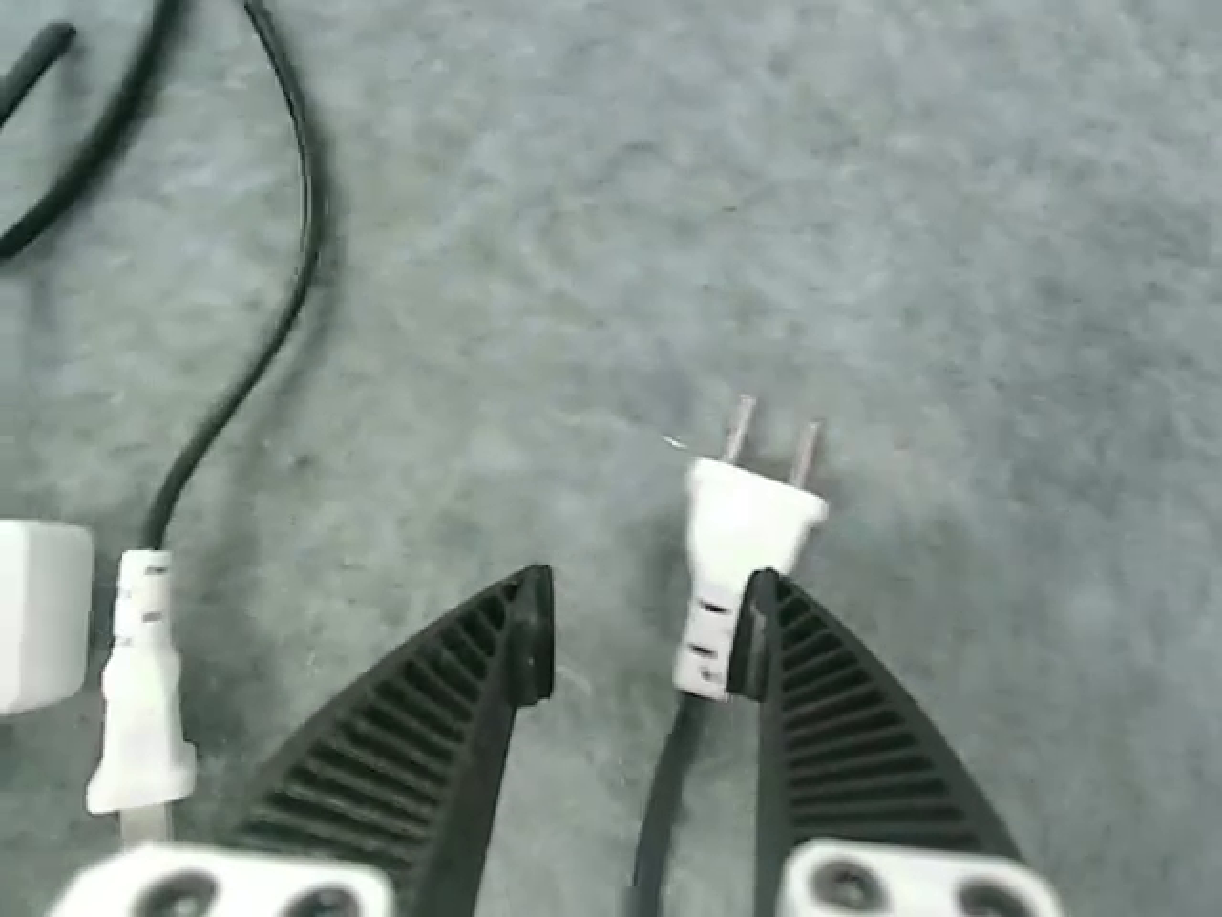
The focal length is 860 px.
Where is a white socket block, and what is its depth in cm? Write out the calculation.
Pixel: (33, 614)
Edge pixels: (46, 522), (46, 705)
Size in the image = 705 - 522 = 183 px
Physical size ≈ 3.0 cm
Distance from the camera = focal length · physical size / size in the image = 860 · 3.0 / 183 = 14.1 cm
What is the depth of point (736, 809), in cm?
16.1
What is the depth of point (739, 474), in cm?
16.1
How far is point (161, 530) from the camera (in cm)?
15.8
